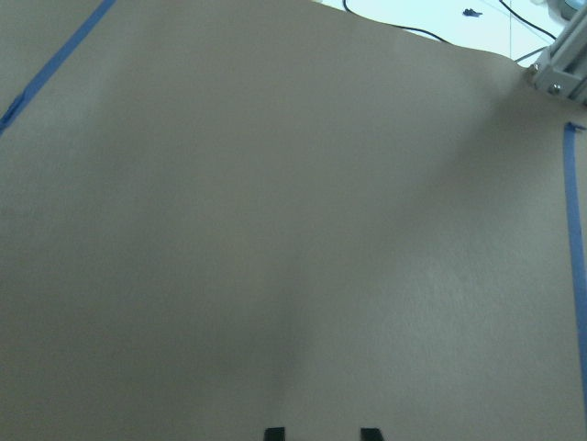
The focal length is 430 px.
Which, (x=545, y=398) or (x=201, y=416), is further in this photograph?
(x=545, y=398)

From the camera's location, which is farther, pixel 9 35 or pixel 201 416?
pixel 9 35

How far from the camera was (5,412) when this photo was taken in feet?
0.665

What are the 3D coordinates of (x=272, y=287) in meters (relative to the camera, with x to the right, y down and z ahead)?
(-0.013, 0.038, 0.254)

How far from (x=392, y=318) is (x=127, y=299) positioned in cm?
15.3

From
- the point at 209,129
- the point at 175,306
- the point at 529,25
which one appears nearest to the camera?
the point at 175,306

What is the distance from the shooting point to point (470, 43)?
0.586 meters

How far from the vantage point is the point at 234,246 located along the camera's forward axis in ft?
0.864

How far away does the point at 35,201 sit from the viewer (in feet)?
0.849

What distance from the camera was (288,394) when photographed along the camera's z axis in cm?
22.4

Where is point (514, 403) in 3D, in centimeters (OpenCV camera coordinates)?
(12.4, 10.1, 23.9)

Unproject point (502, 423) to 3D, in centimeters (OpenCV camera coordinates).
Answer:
(11.4, 10.9, 23.3)

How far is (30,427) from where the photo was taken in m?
0.201

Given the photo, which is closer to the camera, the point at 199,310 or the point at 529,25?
the point at 199,310

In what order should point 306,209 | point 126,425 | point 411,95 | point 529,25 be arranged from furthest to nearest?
point 529,25, point 411,95, point 306,209, point 126,425

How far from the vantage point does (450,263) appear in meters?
0.278

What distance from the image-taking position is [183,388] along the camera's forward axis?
0.220 meters

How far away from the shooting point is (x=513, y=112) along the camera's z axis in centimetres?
36.2

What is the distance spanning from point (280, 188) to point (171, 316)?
0.109 meters

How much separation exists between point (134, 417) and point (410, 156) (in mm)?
247

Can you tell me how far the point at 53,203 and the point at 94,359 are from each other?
10.1 centimetres

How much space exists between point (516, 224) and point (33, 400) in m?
0.312

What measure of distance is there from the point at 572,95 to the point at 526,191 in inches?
4.75
